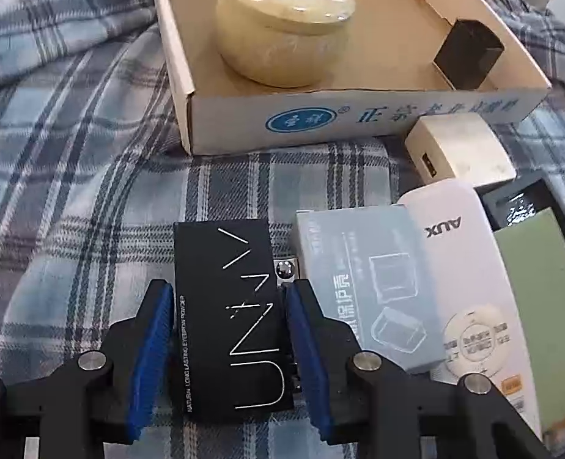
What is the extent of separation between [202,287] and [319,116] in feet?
0.275

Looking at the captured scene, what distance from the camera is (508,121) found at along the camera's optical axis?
218 millimetres

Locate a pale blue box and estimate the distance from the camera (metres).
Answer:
(361, 275), 0.127 metres

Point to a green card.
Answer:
(550, 318)

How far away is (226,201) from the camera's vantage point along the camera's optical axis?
14.9 centimetres

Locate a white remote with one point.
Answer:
[458,263]

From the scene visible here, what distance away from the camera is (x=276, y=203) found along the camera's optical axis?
0.508 feet

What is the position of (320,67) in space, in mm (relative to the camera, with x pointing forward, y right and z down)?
(175, 20, -80)

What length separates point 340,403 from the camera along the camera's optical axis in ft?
0.246

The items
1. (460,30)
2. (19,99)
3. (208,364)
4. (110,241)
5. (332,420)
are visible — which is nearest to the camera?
(332,420)

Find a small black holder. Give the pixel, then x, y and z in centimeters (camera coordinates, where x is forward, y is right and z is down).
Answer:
(468, 55), at (20.0, 12.2, -10.5)

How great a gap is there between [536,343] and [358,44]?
196mm

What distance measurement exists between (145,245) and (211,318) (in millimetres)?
44

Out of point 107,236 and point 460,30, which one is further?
point 460,30

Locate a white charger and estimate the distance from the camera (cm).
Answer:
(461, 153), 16.6 cm

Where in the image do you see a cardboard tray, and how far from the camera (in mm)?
(354, 123), 162 mm

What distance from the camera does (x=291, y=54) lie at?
16.1 cm

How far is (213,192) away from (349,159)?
6.2 cm

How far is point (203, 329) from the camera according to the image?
0.109 metres

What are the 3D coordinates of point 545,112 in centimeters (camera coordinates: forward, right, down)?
(24.7, 22.5, -8.8)

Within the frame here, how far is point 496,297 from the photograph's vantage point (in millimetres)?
128

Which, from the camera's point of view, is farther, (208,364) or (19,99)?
(19,99)

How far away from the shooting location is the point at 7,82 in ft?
0.512
